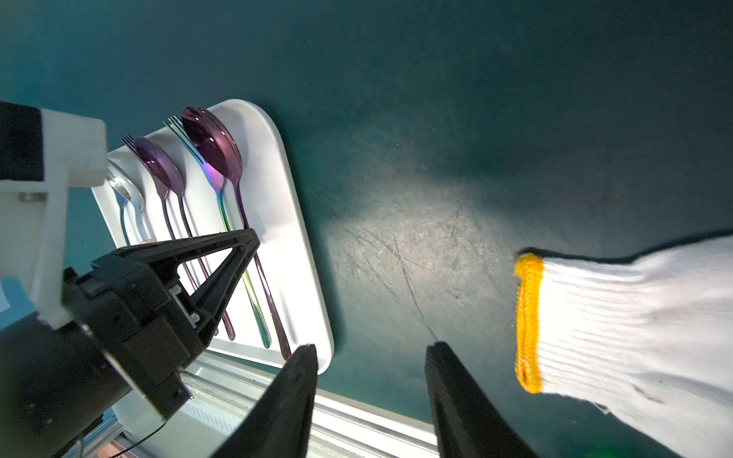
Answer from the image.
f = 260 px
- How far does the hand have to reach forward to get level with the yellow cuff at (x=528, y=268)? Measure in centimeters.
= 5.1
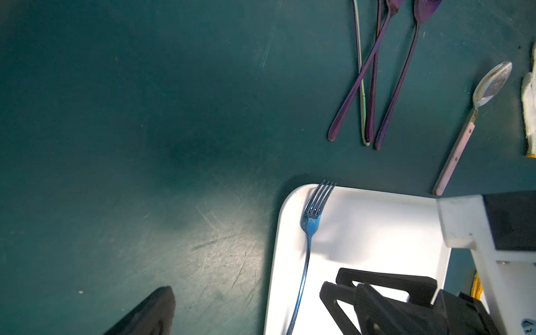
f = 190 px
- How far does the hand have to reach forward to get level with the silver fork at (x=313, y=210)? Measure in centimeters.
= 10.0
